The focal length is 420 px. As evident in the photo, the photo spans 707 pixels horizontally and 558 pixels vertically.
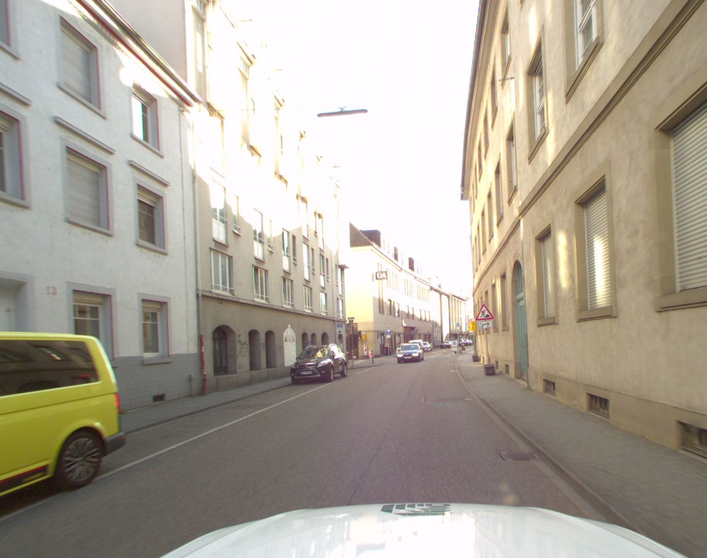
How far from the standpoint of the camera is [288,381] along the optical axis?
1988cm

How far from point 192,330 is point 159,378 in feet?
7.41

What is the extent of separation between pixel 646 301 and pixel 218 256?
1492 centimetres

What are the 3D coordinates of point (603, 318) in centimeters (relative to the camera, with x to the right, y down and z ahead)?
(413, 62, 649)

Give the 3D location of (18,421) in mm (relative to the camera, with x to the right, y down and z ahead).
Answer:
(-3405, 1479, 4705)

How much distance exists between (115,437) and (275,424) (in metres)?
3.06

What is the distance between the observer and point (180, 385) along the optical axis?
1361 cm

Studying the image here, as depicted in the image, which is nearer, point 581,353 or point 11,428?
point 11,428

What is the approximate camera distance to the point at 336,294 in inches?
1310

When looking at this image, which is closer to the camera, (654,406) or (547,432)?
(654,406)

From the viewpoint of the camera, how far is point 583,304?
7.53 m

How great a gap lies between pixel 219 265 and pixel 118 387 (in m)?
11.0

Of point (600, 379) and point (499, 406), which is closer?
point (600, 379)

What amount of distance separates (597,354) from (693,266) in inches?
103

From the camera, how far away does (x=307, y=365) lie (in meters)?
18.4

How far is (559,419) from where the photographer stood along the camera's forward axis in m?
6.78

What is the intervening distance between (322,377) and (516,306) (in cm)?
881

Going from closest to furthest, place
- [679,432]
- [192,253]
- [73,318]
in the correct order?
[679,432] < [73,318] < [192,253]

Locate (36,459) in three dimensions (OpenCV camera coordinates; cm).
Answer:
(-334, 193, 481)

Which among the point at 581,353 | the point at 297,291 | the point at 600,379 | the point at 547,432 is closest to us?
the point at 547,432

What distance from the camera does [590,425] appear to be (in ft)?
19.7

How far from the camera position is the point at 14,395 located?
4.74 meters

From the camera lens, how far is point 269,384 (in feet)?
60.2
